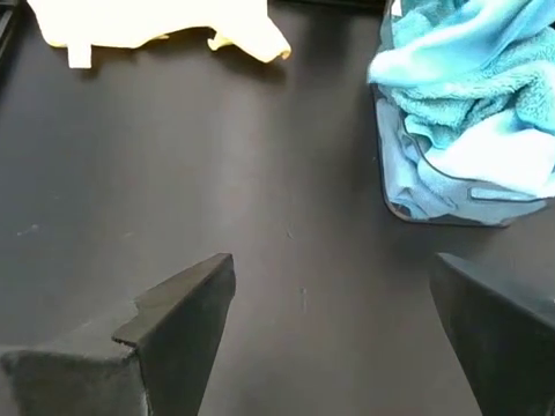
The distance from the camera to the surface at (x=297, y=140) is forty centimetres.
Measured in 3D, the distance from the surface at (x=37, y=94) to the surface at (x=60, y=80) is three centimetres.
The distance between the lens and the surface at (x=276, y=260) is thirty-four centimetres.
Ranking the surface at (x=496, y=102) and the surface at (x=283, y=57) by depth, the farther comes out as the surface at (x=283, y=57).
